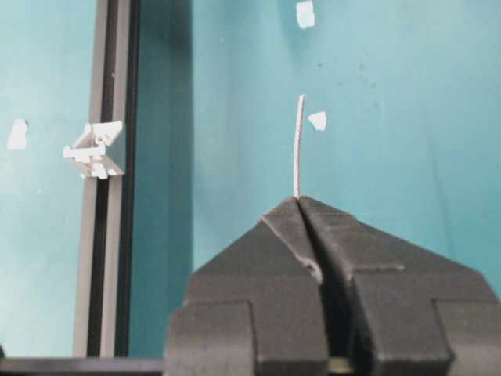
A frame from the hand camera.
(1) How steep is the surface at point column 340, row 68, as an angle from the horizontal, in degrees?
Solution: 0°
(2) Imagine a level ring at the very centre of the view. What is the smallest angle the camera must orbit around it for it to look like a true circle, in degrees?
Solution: 19°
